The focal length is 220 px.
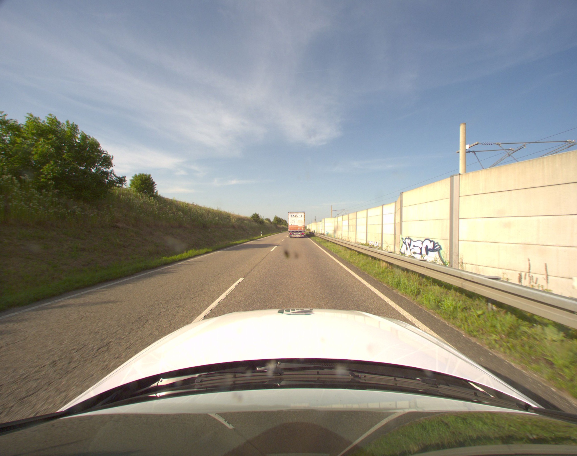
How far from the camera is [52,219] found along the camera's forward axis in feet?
32.4

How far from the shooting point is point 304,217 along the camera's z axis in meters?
32.7

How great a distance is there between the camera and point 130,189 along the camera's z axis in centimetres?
2049

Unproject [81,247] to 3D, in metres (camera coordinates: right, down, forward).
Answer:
(-9.47, 0.90, 9.67)

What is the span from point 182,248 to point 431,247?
1670 cm

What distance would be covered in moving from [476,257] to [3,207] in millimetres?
19719

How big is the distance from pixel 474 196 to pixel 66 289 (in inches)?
566

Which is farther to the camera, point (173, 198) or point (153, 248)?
point (173, 198)

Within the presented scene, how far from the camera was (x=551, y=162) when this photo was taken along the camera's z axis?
7287 millimetres

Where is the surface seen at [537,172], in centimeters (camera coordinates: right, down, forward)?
(860, -189, 759)

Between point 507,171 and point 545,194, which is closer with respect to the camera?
point 545,194

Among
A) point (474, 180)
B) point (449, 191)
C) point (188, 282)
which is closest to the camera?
point (188, 282)

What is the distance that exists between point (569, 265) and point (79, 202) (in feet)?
72.8

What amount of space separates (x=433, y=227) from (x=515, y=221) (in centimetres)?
370

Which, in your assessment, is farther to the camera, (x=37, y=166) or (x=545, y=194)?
(x=37, y=166)

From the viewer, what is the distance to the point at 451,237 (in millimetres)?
10223

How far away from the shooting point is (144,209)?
729 inches

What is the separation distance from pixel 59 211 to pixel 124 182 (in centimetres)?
444

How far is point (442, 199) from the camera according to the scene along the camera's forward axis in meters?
10.9

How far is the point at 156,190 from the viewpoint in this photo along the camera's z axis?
23.8 meters

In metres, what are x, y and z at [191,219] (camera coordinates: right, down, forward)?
(-11.26, -0.80, 24.02)

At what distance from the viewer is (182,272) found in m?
7.69

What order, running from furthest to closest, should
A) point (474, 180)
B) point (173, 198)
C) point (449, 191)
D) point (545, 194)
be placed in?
1. point (173, 198)
2. point (449, 191)
3. point (474, 180)
4. point (545, 194)
